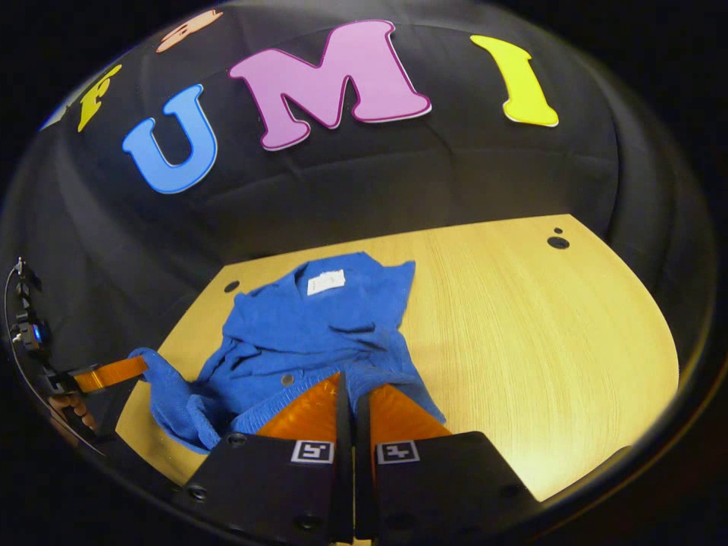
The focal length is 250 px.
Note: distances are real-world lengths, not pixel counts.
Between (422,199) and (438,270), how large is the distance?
0.666 feet

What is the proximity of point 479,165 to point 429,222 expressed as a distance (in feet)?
0.673

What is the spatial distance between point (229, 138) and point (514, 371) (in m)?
0.707

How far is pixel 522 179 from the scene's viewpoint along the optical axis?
443mm

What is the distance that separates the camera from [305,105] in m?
0.360

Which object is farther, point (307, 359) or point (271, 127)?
point (271, 127)

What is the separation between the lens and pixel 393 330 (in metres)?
0.315

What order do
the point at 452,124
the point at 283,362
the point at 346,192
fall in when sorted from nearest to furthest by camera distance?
1. the point at 283,362
2. the point at 452,124
3. the point at 346,192

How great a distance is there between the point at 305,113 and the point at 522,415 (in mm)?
640

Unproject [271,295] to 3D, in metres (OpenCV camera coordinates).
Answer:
(-0.181, 0.050, 0.452)

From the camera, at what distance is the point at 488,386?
23.1 centimetres

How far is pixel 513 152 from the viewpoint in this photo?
1.305ft

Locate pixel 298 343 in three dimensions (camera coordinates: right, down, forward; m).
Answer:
(-0.094, 0.117, 0.331)

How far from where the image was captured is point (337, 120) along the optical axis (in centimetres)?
38.8

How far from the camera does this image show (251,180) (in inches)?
19.59

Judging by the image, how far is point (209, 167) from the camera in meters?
0.458

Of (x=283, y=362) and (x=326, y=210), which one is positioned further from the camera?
(x=326, y=210)

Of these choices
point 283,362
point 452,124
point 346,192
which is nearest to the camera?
point 283,362

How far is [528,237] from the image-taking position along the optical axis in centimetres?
45.2

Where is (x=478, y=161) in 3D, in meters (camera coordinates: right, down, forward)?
(0.254, -0.274, 0.433)

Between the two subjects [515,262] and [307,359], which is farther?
[515,262]

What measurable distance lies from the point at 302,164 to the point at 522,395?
59.4 cm

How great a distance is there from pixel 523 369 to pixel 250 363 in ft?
1.269
